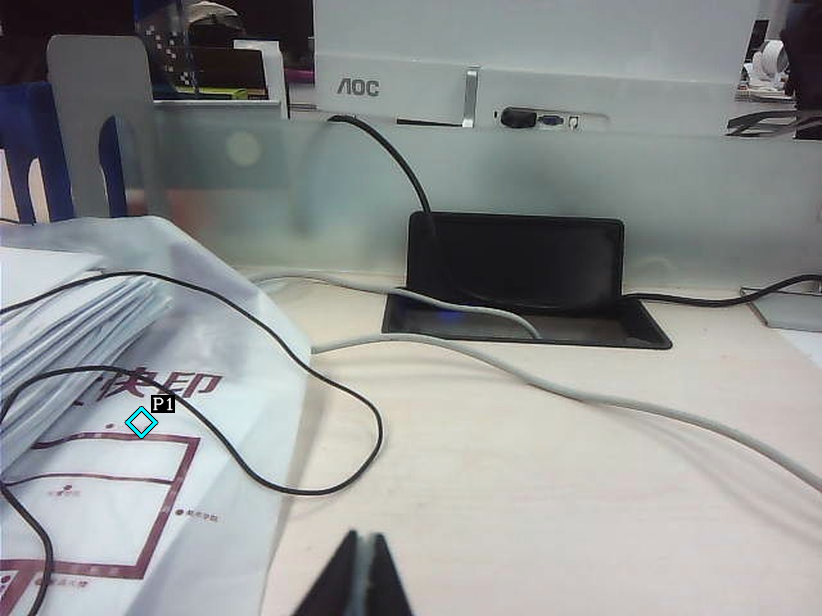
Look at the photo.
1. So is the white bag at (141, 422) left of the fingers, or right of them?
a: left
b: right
a
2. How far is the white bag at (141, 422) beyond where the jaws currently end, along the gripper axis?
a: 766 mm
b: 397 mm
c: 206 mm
c
